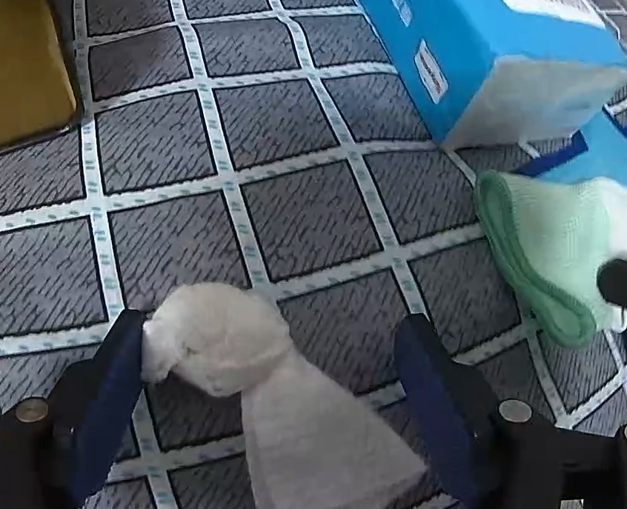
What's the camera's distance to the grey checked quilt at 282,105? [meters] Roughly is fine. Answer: About 0.16 meters
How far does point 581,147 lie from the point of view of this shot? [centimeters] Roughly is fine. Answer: About 19 centimeters
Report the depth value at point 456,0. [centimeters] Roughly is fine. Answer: About 13 centimeters
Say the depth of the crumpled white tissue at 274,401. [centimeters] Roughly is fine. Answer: About 11 centimeters
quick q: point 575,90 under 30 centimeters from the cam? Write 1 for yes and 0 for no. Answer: 1
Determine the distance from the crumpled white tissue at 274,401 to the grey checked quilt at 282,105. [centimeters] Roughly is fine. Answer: About 10 centimeters
